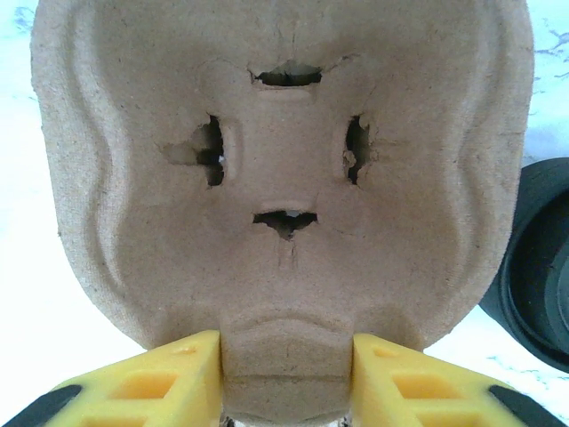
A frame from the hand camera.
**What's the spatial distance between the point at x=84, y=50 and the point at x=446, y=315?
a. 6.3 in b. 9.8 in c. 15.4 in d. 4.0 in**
d.

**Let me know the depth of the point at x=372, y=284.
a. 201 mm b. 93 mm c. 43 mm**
b.

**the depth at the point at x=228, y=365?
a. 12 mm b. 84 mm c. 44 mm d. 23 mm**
b.

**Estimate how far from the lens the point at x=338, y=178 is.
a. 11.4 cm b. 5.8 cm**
a.

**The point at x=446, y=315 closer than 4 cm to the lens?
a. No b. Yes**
a.

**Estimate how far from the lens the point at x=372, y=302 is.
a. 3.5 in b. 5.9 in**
a.

